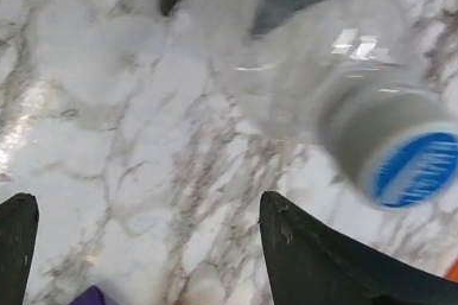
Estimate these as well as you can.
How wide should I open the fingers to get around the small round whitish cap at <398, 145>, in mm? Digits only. 27
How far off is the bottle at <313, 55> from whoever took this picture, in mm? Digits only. 133
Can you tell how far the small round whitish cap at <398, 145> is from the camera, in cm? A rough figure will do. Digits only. 10
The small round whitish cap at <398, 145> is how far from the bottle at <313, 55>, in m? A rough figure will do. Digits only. 0.04
